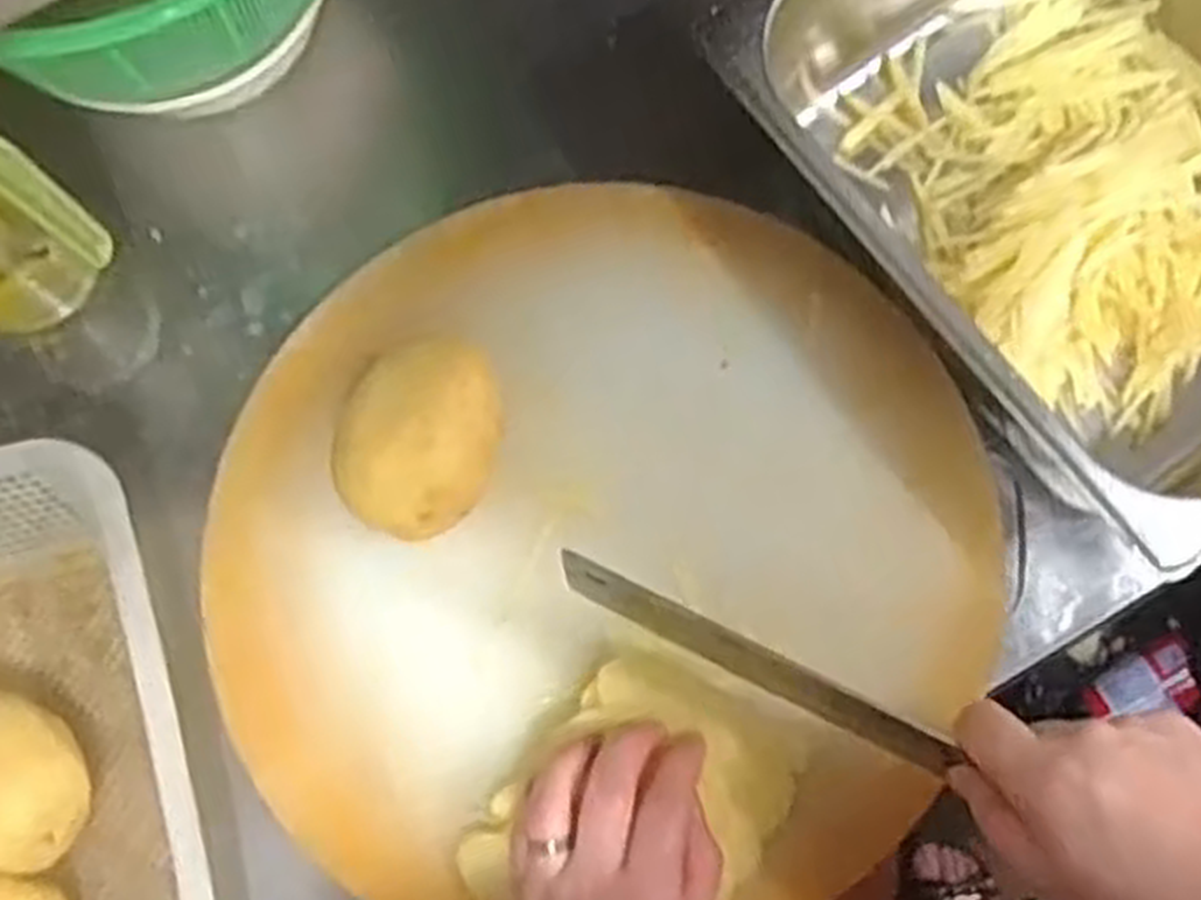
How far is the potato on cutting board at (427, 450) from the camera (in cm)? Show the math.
Endpoints: (421, 339), (421, 540)
True size: about 8.7 cm
Size in pixels = 540 - 339 = 201 px
Focal length: about 1190 px
Depth = focal length * true size / size in pixels = 1190 * 8.7 / 201 = 51.5 cm
